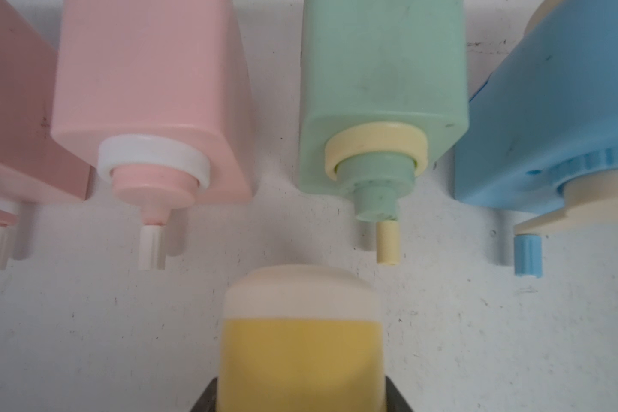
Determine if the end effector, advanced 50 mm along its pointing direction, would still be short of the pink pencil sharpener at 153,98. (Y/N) N.
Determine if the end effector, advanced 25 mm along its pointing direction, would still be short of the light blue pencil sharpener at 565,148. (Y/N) Y.
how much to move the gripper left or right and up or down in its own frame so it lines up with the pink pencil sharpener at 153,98 1.6 in to the left, then 3.1 in up.
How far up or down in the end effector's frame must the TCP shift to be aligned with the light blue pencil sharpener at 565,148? 2.5 in up.
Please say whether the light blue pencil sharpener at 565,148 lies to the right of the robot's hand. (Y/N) Y.
